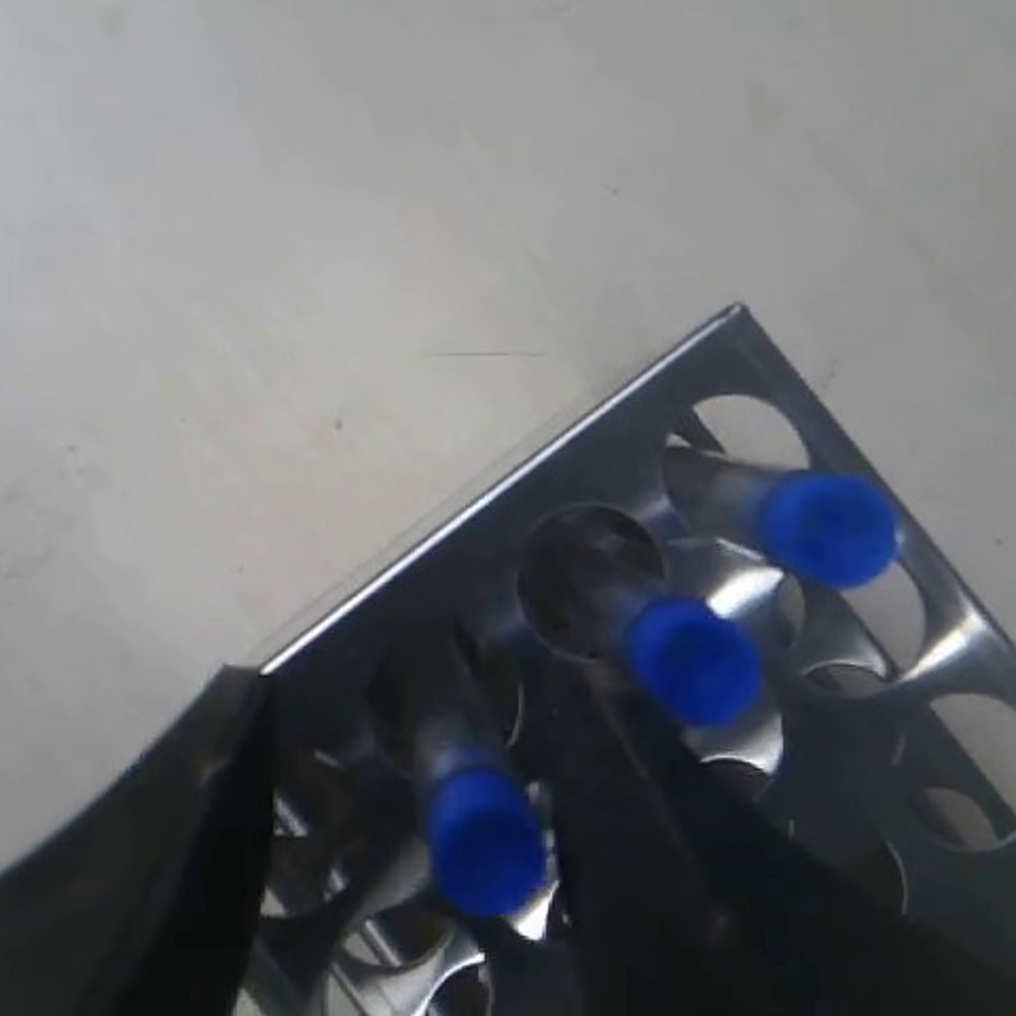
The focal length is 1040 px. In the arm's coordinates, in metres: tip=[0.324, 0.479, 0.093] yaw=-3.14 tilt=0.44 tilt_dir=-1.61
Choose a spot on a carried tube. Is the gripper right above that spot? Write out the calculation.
Carried tube: pixel (483, 835)
Going straight down, the gripper lands at: (419, 741)
Error right in the image ≈ 0.005 m
Error up in the image ≈ -0.004 m
Image right, in the arm's axes = (cos(yaw), sin(yaw)) = (cos(-3.14), sin(-3.14)) = (-1.000, -0.002)
Image up, in the arm's axes = (-sin(yaw), cos(yaw)) = (0.002, -1.000)
Move = error right * image right + error up * image up = 0.005 * (-1.000, -0.002) + (-0.004) * (0.002, -1.000) = (-0.005, 0.004) m
New position = tip + move = (0.324, 0.479) + (-0.005, 0.004) = (0.319, 0.483) m
Length of the move = sqrt((-0.005)^2 + 0.004^2) = 0.006 m
Lined up (within 0.02 m)? 0.006 < 0.02, so yes
